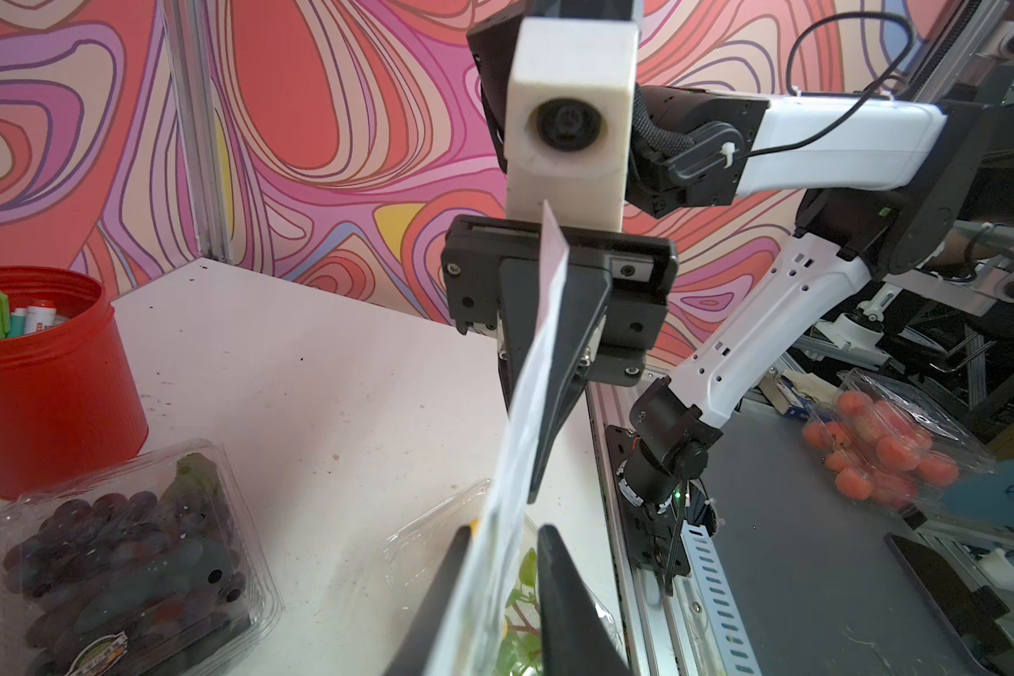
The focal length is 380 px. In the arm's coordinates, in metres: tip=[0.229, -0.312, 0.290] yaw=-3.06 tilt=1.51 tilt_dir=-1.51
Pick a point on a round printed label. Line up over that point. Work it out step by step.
Round printed label: pixel (98, 651)
Spot straight below the gripper: (506, 547)
Offset right in the picture ~ -0.182 m
Offset up in the picture ~ 0.044 m (measured in the arm's xy plane; from this camera angle, the point appears below the landing spot)
Picture right, in the arm's axes = (cos(yaw), sin(yaw)) = (cos(-3.06), sin(-3.06)) = (-0.997, -0.082)
Picture up, in the arm's axes = (-sin(yaw), cos(yaw)) = (0.082, -0.997)
Move = offset right * picture right + offset up * picture up = -0.182 * (-0.997, -0.082) + 0.044 * (0.082, -0.997) = (0.185, -0.029) m
New position = tip + move = (0.229, -0.312) + (0.185, -0.029) = (0.414, -0.341) m
Distance to move = sqrt(0.185**2 + (-0.029)**2) = 0.187 m
Already lined up (within 0.02 m)? 0.187 >= 0.02, so no
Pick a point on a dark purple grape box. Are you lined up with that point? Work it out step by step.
Dark purple grape box: pixel (126, 558)
Spot straight below the gripper: (506, 547)
Offset right in the picture ~ -0.207 m
Offset up in the picture ~ 0.093 m (measured in the arm's xy plane; from this camera angle, the point appears below the landing spot)
Picture right, in the arm's axes = (cos(yaw), sin(yaw)) = (cos(-3.06), sin(-3.06)) = (-0.997, -0.082)
Picture up, in the arm's axes = (-sin(yaw), cos(yaw)) = (0.082, -0.997)
Move = offset right * picture right + offset up * picture up = -0.207 * (-0.997, -0.082) + 0.093 * (0.082, -0.997) = (0.214, -0.076) m
New position = tip + move = (0.229, -0.312) + (0.214, -0.076) = (0.443, -0.388) m
Distance to move = sqrt(0.214**2 + (-0.076)**2) = 0.227 m
Lined up (within 0.02 m)? 0.227 >= 0.02, so no
